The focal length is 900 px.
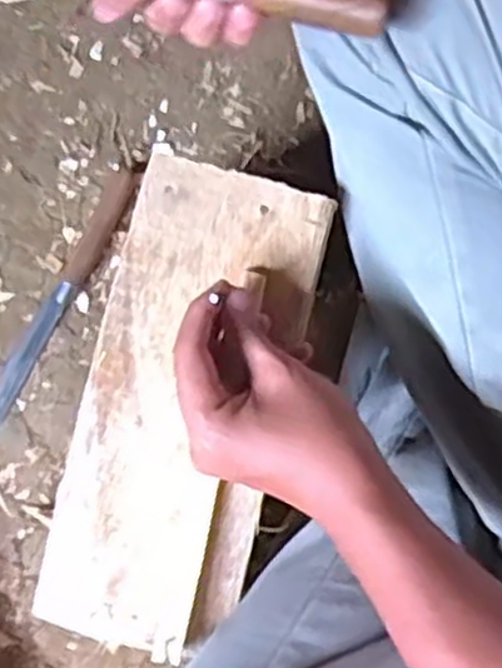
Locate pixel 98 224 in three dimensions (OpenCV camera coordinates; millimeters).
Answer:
(-113, -83, 670)

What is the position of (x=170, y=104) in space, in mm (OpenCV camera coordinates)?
(-62, -177, 678)

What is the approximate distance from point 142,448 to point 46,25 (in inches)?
14.26

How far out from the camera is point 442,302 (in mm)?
498

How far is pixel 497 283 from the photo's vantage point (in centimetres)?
48.0

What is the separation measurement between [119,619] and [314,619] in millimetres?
116

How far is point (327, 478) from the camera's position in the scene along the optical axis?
1.464 ft

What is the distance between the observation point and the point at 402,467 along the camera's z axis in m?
0.54

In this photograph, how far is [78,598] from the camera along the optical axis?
1.755ft

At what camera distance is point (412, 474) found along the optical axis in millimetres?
539

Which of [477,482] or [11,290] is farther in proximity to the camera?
[11,290]

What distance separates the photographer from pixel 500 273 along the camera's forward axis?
478 mm

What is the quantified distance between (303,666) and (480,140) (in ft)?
0.91

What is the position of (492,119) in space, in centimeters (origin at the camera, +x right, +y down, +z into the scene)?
(12.2, -10.8, 43.5)

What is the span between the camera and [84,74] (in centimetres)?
68.7

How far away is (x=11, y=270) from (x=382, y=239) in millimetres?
301

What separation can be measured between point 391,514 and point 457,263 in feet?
0.45

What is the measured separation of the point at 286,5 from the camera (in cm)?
41.0

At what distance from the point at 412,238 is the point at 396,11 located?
126 millimetres
